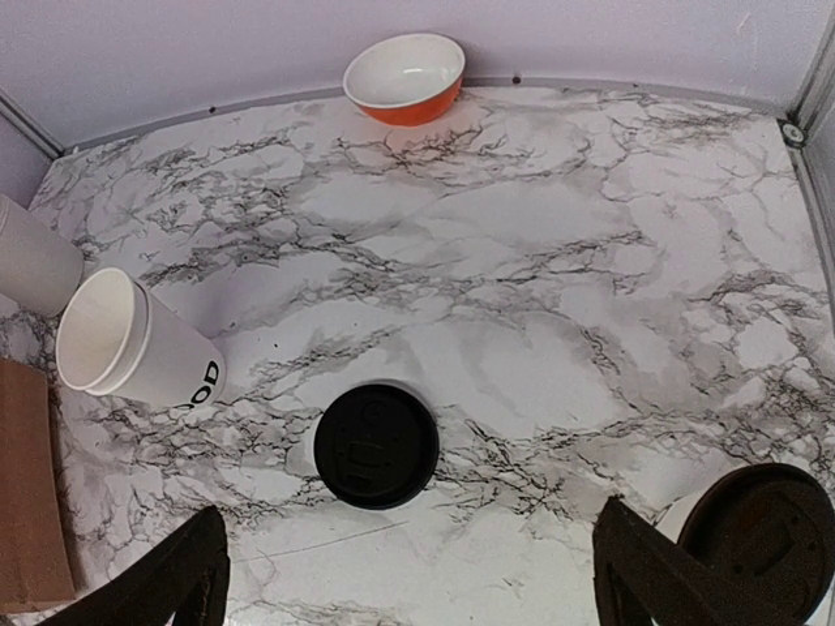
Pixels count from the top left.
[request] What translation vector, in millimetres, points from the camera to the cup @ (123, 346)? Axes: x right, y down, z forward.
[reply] [-173, 22, 237]
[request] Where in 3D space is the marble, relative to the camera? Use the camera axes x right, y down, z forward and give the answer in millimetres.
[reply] [132, -31, 324]
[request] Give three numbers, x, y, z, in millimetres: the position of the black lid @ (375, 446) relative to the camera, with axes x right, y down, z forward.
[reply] [-21, 91, 291]
